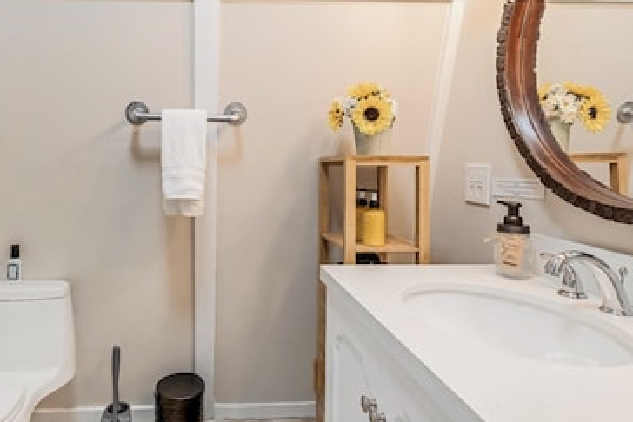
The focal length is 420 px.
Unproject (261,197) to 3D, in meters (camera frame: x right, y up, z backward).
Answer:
(-0.22, 0.06, -1.59)

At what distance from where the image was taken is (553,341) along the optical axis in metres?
0.95

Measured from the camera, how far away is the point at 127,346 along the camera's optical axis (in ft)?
5.22

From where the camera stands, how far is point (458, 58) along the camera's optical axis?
1.52 m

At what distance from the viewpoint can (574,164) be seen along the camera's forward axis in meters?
1.07

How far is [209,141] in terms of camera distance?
150cm

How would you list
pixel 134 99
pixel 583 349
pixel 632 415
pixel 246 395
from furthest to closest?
pixel 246 395 > pixel 134 99 > pixel 583 349 > pixel 632 415

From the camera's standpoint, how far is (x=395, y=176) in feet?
5.37

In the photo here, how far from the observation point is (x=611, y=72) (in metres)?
0.97

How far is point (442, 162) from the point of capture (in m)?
1.62

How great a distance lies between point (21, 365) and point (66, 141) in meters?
0.78

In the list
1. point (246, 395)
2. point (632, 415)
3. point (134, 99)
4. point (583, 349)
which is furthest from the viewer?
point (246, 395)

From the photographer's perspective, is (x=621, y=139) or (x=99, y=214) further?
(x=99, y=214)

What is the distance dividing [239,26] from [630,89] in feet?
3.64

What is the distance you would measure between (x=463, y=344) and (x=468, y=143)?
917mm

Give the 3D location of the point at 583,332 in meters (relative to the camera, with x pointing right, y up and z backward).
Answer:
(0.49, -0.22, -0.91)

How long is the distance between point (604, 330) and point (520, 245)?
28 centimetres

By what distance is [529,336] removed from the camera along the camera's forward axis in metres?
0.99

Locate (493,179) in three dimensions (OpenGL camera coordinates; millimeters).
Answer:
(513, 105, -1350)

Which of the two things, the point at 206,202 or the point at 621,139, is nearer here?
the point at 621,139

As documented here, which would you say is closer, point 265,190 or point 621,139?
point 621,139

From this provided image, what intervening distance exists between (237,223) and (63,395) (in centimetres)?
95

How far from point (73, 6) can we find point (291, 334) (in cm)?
145
